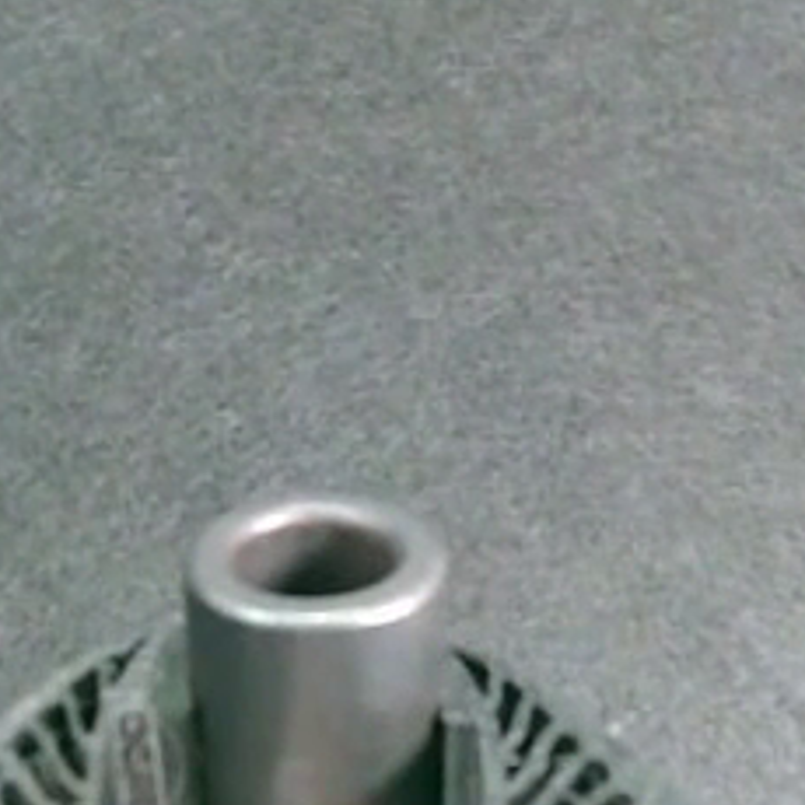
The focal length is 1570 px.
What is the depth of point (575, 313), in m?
0.22
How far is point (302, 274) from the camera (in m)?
0.21
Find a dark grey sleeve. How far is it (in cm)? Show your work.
Position in the image: (316, 726)
Opposite edges: (194, 754), (428, 754)
Apparent size = 428 - 194 = 234 px
True size ≈ 1.8 cm
Distance from the camera = focal length · true size / apparent size = 1570 · 1.8 / 234 = 12.1 cm
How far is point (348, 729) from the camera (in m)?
0.12
